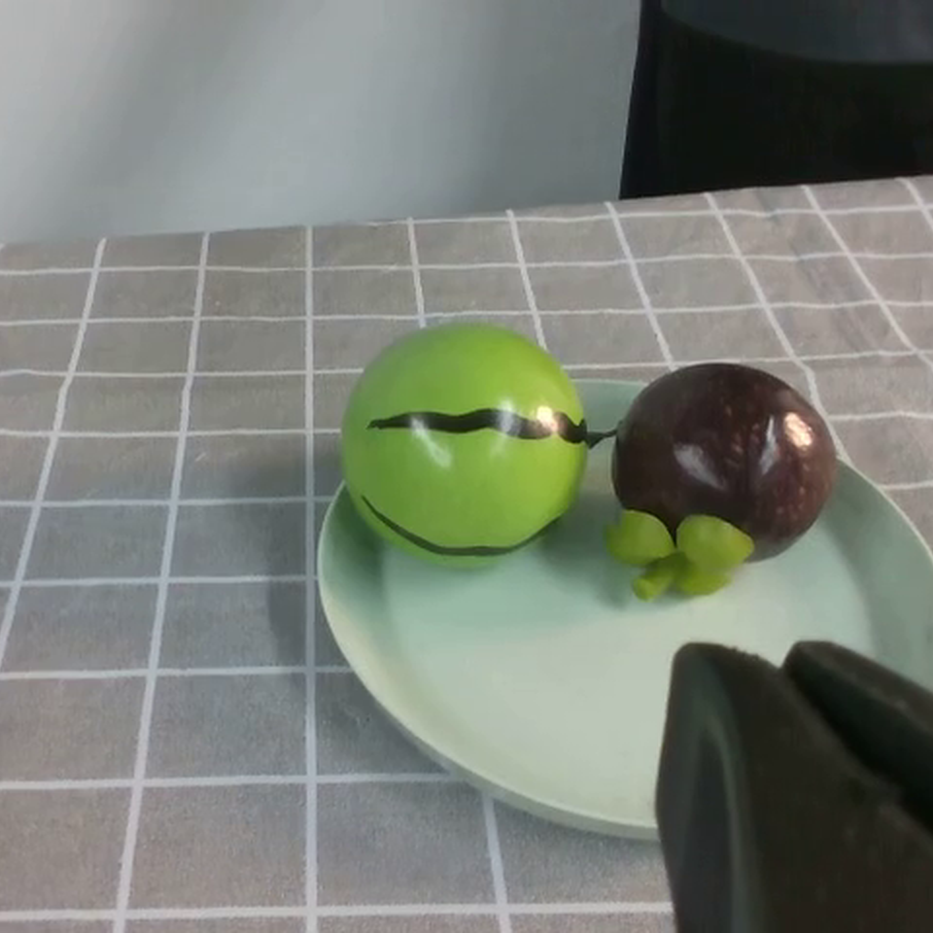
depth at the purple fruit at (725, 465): 0.356 metres
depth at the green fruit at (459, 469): 0.358 metres
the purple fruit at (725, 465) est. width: 0.066 metres
